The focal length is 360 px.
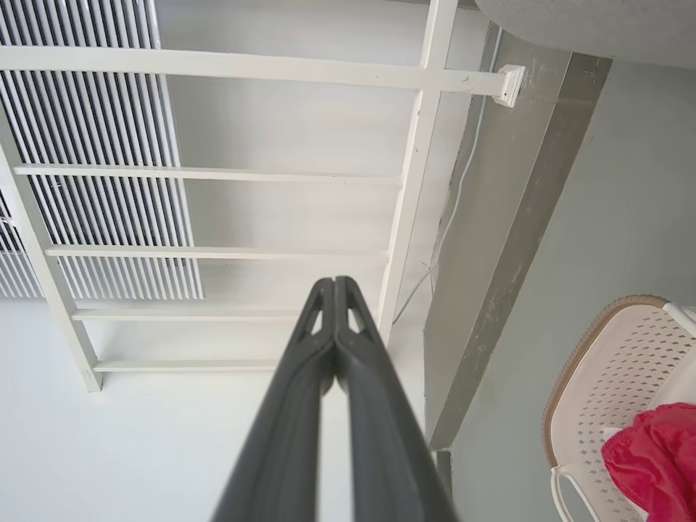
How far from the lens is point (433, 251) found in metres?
1.145

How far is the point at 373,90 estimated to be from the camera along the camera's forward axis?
91.9cm

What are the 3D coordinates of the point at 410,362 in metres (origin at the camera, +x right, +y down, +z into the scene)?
(0.202, 0.331, 1.178)

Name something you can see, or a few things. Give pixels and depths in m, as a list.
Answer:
- basket [613, 370]: 0.465 m

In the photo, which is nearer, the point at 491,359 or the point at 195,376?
the point at 491,359

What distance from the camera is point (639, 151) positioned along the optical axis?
53.1 centimetres

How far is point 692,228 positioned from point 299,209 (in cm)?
85.2

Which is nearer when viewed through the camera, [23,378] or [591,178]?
[591,178]

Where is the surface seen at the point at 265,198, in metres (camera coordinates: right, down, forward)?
(-0.245, -0.185, 1.043)

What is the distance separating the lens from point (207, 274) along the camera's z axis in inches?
45.53

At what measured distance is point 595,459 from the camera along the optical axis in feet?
1.597

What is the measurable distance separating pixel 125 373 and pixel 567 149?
1281 millimetres

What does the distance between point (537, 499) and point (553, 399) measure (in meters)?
0.399

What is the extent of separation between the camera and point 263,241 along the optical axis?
3.659ft

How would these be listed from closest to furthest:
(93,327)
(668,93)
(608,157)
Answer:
(668,93), (608,157), (93,327)

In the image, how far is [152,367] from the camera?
3.373 feet

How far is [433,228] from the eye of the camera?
44.67 inches

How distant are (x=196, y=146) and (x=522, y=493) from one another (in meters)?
1.148
